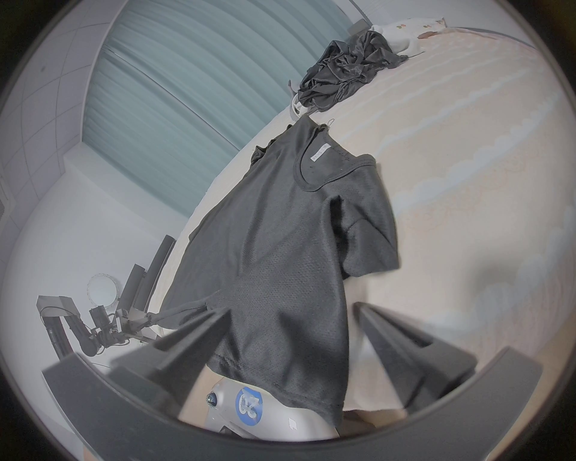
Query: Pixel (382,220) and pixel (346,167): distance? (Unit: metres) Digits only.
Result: 0.075
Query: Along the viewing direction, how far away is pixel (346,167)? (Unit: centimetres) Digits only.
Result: 14.1
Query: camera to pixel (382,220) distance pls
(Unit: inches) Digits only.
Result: 3.6
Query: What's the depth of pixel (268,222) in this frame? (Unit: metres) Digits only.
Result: 0.202
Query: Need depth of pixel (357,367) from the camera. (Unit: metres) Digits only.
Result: 0.064
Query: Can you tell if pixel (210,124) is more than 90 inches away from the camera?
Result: No
